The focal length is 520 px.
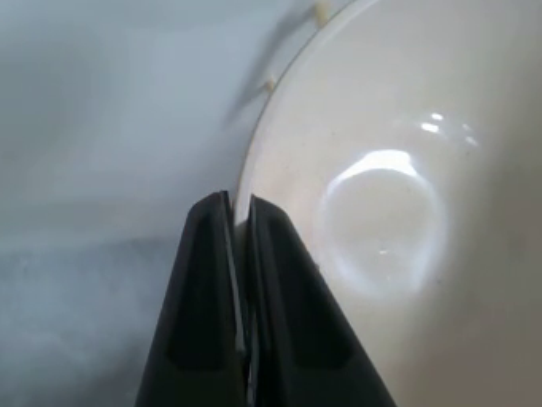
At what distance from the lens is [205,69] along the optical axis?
389 mm

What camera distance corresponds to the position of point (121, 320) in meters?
0.863

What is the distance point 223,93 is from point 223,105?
0.95 inches

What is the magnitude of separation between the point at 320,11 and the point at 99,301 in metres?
0.672

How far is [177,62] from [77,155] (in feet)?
0.584

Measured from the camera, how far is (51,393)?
0.787 m

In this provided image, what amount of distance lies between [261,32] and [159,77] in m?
0.083

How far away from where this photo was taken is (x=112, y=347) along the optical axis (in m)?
0.844

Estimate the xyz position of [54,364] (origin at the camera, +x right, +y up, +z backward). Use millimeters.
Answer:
(-356, -266, -802)

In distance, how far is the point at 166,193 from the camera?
65.5 cm

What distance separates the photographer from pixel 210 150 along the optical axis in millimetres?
550

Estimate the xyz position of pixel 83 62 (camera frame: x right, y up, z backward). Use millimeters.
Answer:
(-128, 96, -346)

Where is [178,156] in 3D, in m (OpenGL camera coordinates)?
(-0.099, 0.050, -0.550)

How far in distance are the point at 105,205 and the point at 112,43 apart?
0.359 m

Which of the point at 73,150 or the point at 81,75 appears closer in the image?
the point at 81,75

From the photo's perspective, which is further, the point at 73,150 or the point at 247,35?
the point at 73,150

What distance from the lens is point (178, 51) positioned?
1.172ft

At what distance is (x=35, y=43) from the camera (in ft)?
1.026

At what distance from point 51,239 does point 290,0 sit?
575mm

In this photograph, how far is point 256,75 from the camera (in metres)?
0.414
